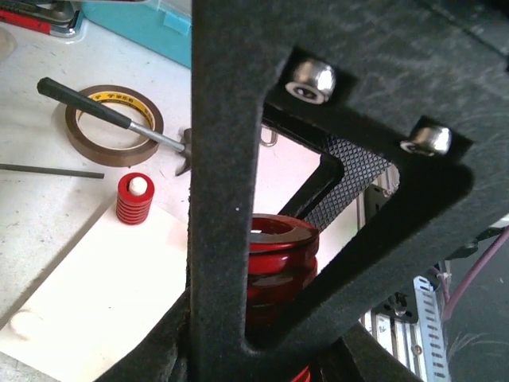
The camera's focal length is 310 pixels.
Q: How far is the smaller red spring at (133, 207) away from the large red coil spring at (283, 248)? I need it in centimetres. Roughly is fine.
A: 22 cm
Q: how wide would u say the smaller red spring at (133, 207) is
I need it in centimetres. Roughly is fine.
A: 3 cm
